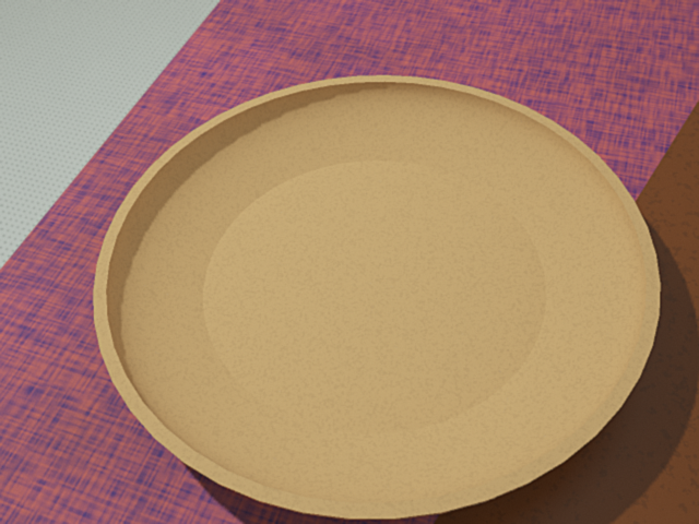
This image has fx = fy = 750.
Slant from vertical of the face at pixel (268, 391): 90°
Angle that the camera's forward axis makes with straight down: 39°
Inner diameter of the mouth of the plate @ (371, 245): 7.1 inches
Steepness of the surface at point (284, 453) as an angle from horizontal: 22°
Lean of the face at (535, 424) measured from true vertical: 64°
